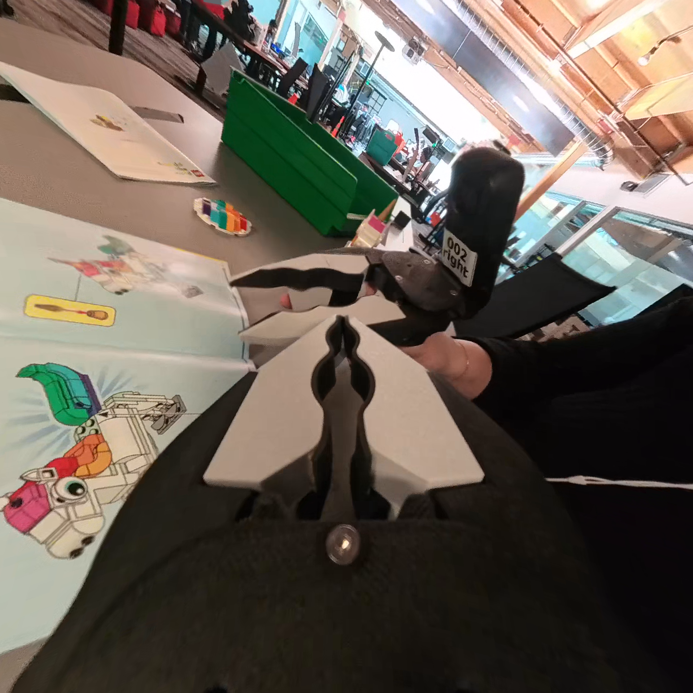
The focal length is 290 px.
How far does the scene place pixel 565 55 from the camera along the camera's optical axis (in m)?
3.945

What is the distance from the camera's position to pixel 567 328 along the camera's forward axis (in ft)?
6.872

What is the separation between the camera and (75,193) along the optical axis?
0.234 metres

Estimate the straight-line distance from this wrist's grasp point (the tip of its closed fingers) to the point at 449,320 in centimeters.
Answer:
8.7

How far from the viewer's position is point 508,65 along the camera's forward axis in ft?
14.155

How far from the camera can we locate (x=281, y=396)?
0.086 m

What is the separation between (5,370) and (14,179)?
177mm

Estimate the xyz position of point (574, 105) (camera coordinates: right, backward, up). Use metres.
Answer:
(3.386, -4.319, 3.574)

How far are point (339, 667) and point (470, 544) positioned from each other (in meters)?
0.027

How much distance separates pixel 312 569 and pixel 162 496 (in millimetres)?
36

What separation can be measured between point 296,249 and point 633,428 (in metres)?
0.399

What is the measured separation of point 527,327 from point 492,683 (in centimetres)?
93.1

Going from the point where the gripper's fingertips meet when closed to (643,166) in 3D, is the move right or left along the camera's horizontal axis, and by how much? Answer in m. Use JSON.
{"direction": "right", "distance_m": 4.859}

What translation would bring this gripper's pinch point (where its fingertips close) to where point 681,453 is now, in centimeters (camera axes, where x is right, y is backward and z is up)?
(24.3, -5.9, -9.3)

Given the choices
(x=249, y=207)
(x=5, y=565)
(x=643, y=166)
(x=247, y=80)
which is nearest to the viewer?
(x=5, y=565)

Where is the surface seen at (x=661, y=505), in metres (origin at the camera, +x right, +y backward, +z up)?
(0.218, -0.201, -0.110)

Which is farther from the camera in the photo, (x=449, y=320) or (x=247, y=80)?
(x=247, y=80)

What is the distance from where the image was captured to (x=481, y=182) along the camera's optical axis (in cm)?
16.3

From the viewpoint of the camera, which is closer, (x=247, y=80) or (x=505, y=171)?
(x=505, y=171)

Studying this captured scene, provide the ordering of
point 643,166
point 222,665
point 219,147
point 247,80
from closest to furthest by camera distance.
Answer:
point 222,665, point 247,80, point 219,147, point 643,166

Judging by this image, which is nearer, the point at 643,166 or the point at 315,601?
the point at 315,601

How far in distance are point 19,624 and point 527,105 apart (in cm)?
679.3

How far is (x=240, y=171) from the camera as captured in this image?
472 millimetres

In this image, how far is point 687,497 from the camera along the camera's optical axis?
19.6cm

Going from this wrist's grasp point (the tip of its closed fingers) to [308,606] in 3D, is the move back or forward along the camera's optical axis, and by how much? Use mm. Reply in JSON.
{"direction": "back", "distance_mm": 109}

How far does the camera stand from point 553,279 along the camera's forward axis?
94.6 centimetres

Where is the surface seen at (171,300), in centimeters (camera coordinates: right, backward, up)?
(-12.0, -19.9, 3.1)
